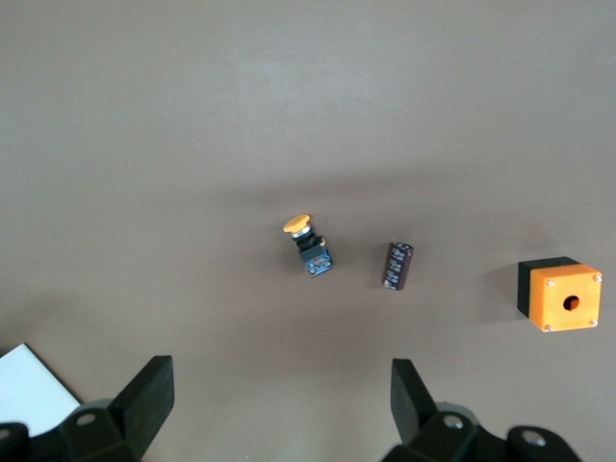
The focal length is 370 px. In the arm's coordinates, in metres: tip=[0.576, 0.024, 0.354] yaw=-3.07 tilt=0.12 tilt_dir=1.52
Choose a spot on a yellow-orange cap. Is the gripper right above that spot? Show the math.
Yellow-orange cap: pixel (295, 223)
Going straight down, the gripper lands at: (303, 219)
Gap right in the image ≈ -0.009 m
Gap up in the image ≈ -0.004 m
Image right, in the arm's axes = (cos(yaw), sin(yaw)) = (cos(-3.07), sin(-3.07)) = (-0.997, -0.072)
Image up, in the arm's axes = (-sin(yaw), cos(yaw)) = (0.072, -0.997)
Move = gap right × image right + gap up × image up = -0.009 × (-0.997, -0.072) + (-0.004) × (0.072, -0.997) = (0.009, 0.005) m
Goal = tip + move = (0.576, 0.024) + (0.009, 0.005) = (0.585, 0.029) m
Distance to move = √(0.009² + 0.005²) = 0.010 m
Lined up (within 0.02 m)? 0.010 < 0.02, so yes
